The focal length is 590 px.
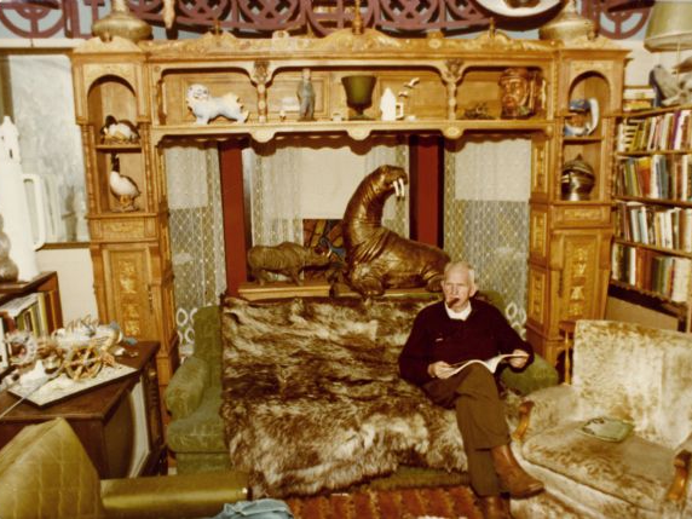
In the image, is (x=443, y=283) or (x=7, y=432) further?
(x=443, y=283)

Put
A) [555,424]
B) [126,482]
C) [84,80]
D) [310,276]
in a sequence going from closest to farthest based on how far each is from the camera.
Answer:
[126,482]
[555,424]
[84,80]
[310,276]

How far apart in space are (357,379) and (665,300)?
6.82 feet

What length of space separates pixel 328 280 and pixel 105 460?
1859mm

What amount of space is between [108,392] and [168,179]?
174 centimetres

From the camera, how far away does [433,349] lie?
3.16 m

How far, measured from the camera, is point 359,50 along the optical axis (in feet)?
11.8

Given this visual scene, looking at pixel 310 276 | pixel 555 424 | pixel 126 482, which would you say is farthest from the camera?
pixel 310 276

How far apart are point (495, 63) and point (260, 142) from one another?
157 cm

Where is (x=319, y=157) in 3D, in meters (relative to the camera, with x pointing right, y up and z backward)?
(-0.18, 0.71, -4.12)

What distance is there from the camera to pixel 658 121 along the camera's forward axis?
12.0 feet

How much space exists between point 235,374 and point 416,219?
1.77 metres

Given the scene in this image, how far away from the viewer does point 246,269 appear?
424 centimetres

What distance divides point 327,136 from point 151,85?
45.9 inches

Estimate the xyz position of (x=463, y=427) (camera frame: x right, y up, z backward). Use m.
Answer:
(0.57, -0.81, -2.82)

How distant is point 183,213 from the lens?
13.1 ft

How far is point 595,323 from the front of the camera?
2.93 meters

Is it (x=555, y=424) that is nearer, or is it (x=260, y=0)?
(x=555, y=424)

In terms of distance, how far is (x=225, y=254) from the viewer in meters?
4.20

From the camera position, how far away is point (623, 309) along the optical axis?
425 centimetres

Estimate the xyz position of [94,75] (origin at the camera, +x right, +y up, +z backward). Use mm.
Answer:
(-1466, 1074, -3429)

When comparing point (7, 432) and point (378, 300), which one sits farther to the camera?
point (378, 300)

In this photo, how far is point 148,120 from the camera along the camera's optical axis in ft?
11.6
